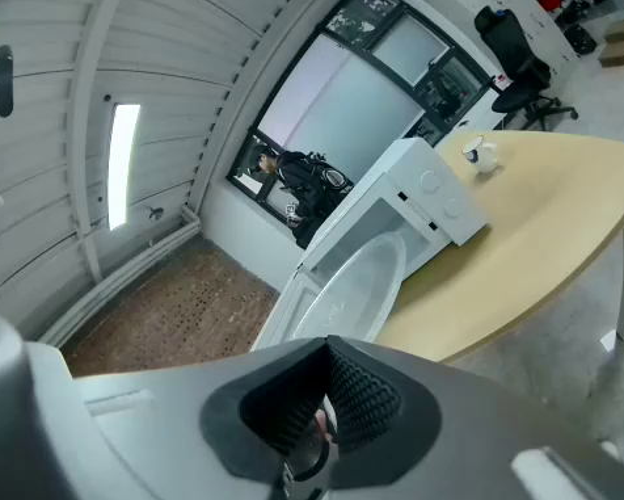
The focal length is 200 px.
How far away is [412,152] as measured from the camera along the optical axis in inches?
12.72

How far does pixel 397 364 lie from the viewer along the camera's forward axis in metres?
0.074

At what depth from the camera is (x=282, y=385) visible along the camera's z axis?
72 mm

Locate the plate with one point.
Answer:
[355, 286]

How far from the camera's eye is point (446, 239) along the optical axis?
414mm

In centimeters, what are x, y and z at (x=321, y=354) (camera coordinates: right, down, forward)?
(0.4, 5.5, 9.6)

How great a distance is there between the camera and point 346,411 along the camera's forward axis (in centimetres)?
8.7

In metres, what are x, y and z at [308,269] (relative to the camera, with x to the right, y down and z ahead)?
(-0.010, 0.055, 0.555)

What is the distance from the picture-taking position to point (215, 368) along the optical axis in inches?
2.75

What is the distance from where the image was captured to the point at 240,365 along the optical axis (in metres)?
0.074

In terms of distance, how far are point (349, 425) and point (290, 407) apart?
0.036m

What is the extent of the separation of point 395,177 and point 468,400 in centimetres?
38.5

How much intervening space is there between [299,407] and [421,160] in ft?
1.340

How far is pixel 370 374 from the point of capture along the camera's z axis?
0.070 m

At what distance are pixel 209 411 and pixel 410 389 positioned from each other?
6.6 centimetres
